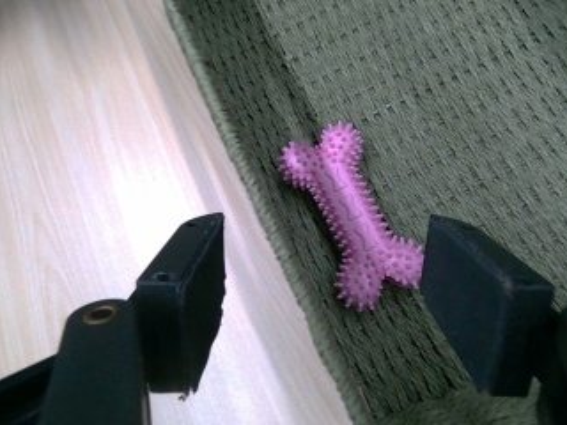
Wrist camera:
Work out how far the spot at pixel (85, 22) is from the camera's viewpoint. (Unit: cm) Format: JSON
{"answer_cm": 35.1}
For my depth test, please say which of the spot at pixel (264, 128) and the spot at pixel (348, 176) is the farther object. Format: JSON
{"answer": "spot at pixel (264, 128)"}
depth of the spot at pixel (433, 135)
(Unit: cm) Format: JSON
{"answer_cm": 27.0}
